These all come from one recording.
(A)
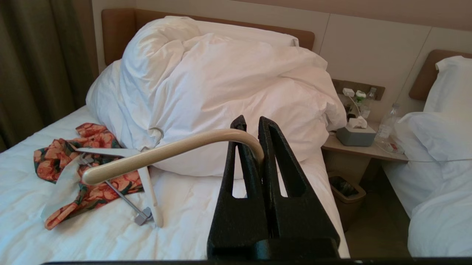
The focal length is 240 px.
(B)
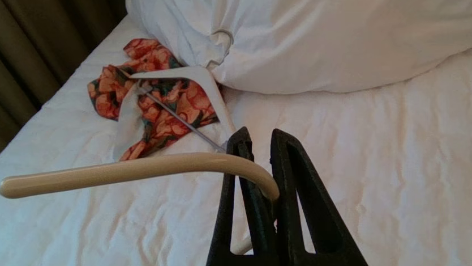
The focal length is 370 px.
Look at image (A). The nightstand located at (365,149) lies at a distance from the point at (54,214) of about 133.7 centimetres.
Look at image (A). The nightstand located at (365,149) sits 127.1 centimetres from the camera.
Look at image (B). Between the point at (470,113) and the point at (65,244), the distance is 83.8 centimetres.
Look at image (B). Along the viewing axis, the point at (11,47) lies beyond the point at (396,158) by 84.8 centimetres.
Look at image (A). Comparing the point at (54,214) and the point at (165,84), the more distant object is the point at (165,84).
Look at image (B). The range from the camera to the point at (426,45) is 79.6 centimetres.
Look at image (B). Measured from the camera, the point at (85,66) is 116.1 centimetres away.
